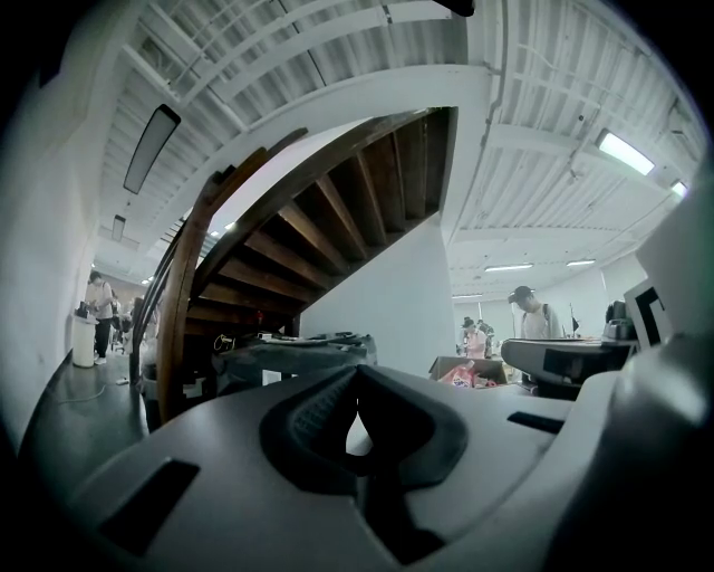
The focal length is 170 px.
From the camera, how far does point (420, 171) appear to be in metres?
1.312

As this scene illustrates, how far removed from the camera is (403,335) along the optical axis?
180.4 cm

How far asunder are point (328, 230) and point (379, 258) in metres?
0.826

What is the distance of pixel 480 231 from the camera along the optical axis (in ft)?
8.207

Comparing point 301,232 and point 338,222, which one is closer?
point 301,232

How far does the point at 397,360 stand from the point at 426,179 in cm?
197.6

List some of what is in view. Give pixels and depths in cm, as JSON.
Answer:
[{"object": "machine", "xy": [296, 359], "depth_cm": 59.9}]

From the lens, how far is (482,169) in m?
1.159

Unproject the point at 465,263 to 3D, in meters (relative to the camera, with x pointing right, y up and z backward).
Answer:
(2.674, 0.502, -3.672)

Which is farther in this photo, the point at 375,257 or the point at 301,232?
the point at 375,257

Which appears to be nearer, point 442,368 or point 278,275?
point 442,368

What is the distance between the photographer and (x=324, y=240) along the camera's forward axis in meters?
1.471

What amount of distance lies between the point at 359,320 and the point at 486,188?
7.579ft

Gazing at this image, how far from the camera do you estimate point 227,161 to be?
108.0 centimetres

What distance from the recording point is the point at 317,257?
5.082 ft

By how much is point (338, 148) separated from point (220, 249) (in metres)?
0.983

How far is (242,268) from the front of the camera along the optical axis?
3.752 feet

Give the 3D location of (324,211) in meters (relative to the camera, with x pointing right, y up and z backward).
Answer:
(-0.226, 0.527, -1.174)
